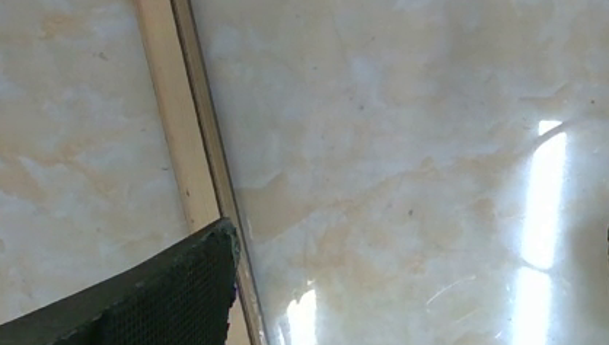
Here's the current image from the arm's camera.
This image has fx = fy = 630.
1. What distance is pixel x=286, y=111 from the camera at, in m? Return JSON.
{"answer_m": 0.305}
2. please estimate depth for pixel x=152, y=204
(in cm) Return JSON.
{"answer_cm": 31.2}
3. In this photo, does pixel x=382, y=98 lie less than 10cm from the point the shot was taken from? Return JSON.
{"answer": false}
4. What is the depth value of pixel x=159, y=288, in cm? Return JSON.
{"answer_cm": 11.0}
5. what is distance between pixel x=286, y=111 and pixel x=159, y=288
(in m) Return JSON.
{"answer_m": 0.202}
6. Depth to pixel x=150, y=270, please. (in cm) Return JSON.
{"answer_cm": 11.7}
